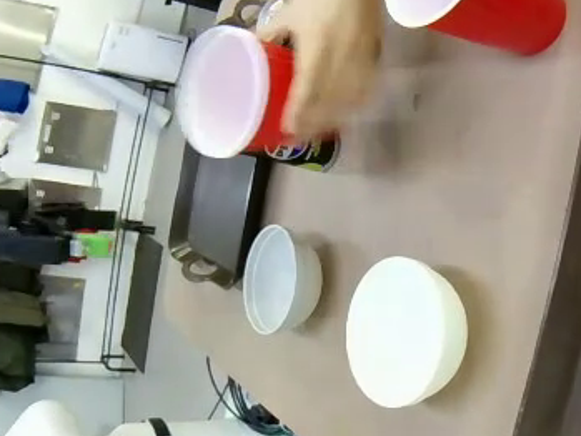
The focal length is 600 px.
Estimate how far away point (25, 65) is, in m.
3.247
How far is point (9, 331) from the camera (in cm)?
326.9
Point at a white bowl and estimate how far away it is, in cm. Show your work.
Location: (405, 315)
Endpoints: (407, 258), (407, 405)
Size in the image = 405 - 258 = 147 px
Actual size: about 10.7 cm
Distance = focal length * actual size / size in the image = 600 * 10.7 / 147 = 43.7 cm
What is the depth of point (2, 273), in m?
3.291
